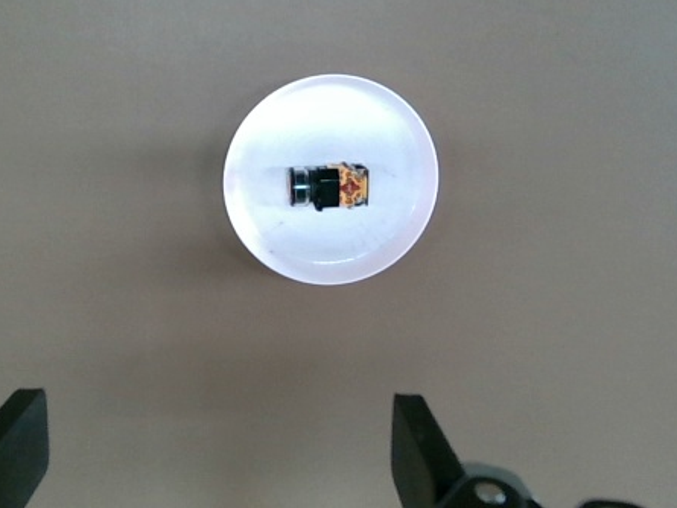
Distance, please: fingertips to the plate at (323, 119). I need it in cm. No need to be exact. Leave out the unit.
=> 37
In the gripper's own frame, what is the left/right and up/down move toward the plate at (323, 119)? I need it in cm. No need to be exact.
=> right by 7 and up by 8
